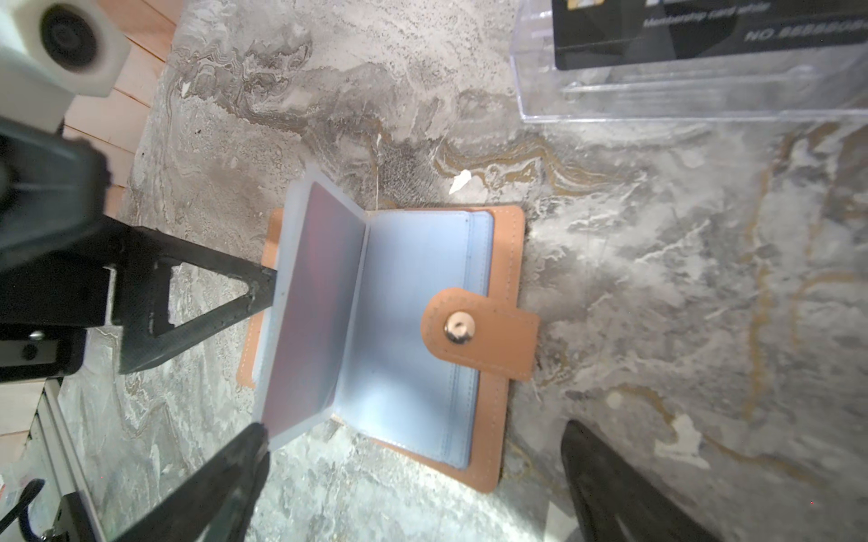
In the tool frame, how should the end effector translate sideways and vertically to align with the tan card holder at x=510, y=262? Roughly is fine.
4 cm to the right, then 4 cm up.
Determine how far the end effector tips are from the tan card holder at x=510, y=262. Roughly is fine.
7 cm.
